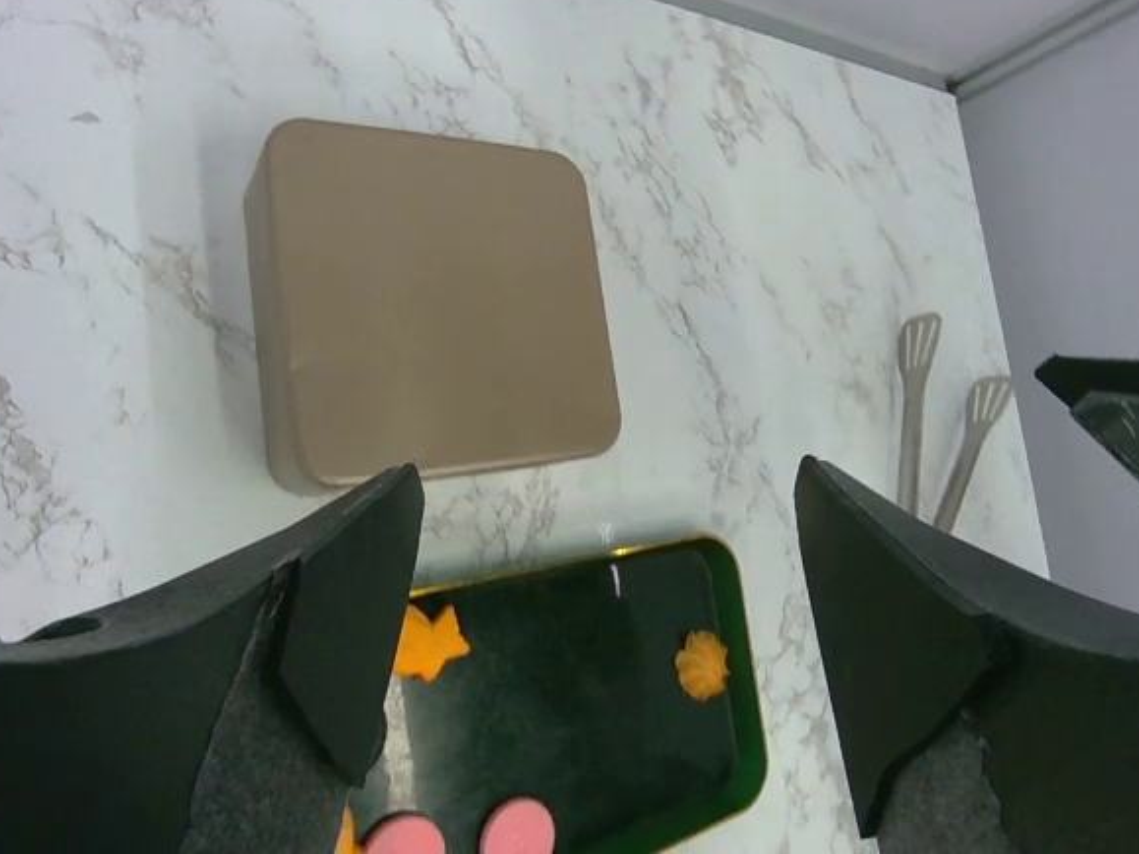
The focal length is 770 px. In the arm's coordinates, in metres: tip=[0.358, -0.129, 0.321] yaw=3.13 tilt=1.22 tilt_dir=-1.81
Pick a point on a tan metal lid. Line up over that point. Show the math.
Tan metal lid: at (425, 264)
Spot straight below the gripper: (298, 557)
Error right in the image ≈ 0.034 m
Error up in the image ≈ 0.144 m
Image right, in the arm's axes = (cos(yaw), sin(yaw)) = (cos(3.13), sin(3.13)) = (-1.000, 0.012)
Image up, in the arm's axes = (-sin(yaw), cos(yaw)) = (-0.012, -1.000)
Move = error right × image right + error up × image up = 0.034 × (-1.000, 0.012) + 0.144 × (-0.012, -1.000) = (-0.036, -0.144) m
Goal = tip + move = (0.358, -0.129) + (-0.036, -0.144) = (0.322, -0.273) m
Distance to move = √((-0.036)² + (-0.144)²) = 0.148 m
Lined up already (within 0.02 m)? 0.148 ≥ 0.02, so no
